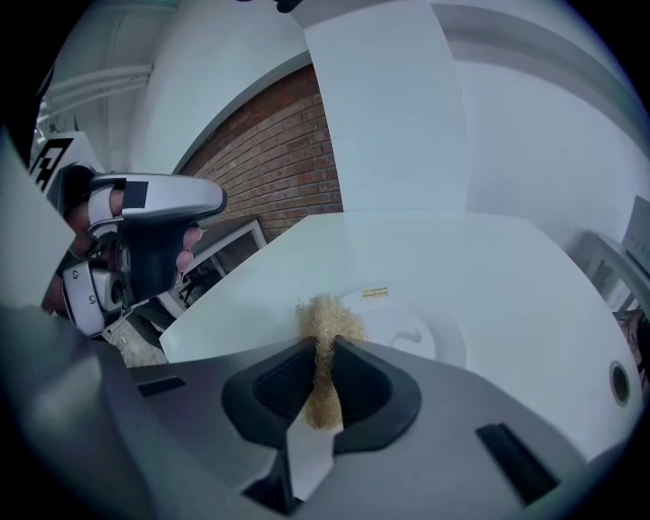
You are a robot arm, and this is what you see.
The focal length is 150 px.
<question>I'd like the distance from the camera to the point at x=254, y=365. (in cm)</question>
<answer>6</answer>
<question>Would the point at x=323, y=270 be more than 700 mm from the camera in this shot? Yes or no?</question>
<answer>no</answer>
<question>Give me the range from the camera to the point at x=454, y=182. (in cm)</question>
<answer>34</answer>
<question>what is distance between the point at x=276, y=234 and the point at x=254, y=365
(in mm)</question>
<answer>1060</answer>
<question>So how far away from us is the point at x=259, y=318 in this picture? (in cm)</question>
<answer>21</answer>
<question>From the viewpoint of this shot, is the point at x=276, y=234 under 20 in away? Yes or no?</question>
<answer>no</answer>
